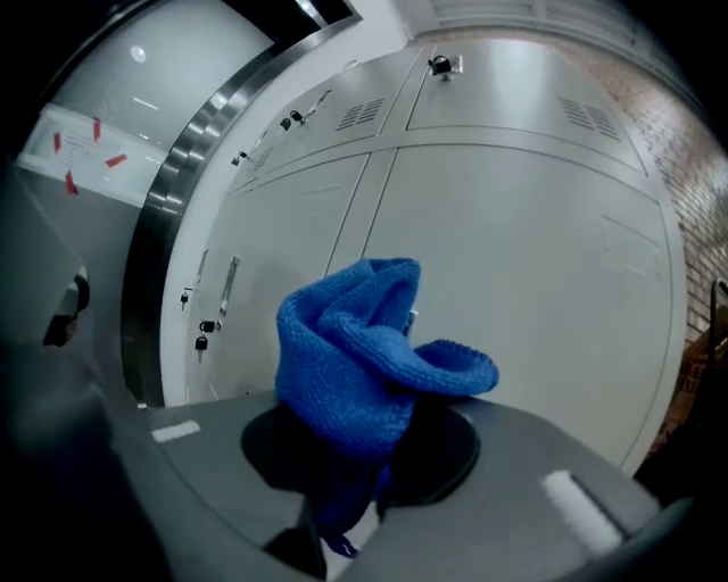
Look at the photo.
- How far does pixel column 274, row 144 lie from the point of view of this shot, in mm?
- Its depth is about 315mm.
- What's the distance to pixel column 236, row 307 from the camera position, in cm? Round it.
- Around 23cm.
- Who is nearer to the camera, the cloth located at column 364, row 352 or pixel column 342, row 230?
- The cloth located at column 364, row 352 is in front.
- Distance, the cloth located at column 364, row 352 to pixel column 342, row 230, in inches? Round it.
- ~5in
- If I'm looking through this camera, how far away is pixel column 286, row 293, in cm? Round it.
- The depth is 17cm.
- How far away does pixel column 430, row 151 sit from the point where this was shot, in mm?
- 122mm.
